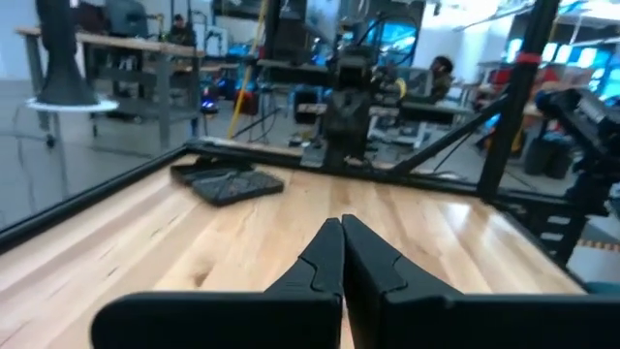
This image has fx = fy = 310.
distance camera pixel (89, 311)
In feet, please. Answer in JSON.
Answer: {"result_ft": 1}
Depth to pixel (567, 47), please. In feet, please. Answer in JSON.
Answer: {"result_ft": 15}
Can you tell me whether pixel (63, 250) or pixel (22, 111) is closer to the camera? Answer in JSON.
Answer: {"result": "pixel (63, 250)"}
